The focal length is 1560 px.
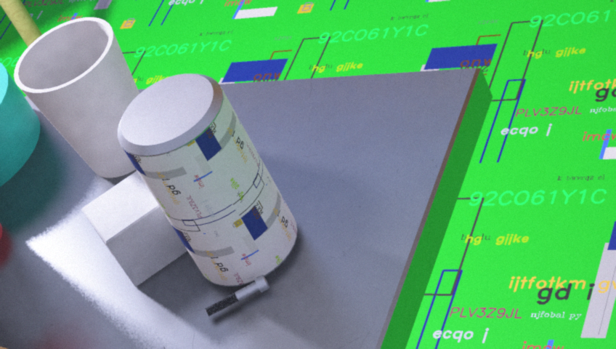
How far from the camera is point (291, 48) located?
230.2 centimetres

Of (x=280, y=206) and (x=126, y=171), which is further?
(x=126, y=171)

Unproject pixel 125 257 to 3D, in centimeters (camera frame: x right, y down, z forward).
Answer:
(-11.3, 5.1, 96.4)

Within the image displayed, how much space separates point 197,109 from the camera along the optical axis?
87.5cm

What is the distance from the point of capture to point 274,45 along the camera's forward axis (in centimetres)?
232.4

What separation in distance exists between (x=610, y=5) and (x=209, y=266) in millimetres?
1284

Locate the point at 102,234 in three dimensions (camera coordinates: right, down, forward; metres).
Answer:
(-0.127, 0.037, 0.959)

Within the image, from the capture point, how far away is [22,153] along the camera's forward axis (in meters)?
1.118

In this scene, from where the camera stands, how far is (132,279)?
97.4 cm

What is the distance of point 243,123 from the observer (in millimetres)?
1057

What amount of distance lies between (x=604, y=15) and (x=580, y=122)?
0.665 ft

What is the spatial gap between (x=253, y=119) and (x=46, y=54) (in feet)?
0.483

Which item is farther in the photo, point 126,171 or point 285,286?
point 126,171

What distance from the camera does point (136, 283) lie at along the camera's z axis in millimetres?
977

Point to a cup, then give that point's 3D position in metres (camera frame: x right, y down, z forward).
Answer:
(85,97), at (-0.144, -0.050, 1.011)

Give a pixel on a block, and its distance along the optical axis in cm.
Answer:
(134, 229), 95.7 cm

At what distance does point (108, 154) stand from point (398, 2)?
4.208ft

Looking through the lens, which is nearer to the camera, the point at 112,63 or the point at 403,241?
the point at 403,241

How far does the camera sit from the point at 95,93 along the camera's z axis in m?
1.013
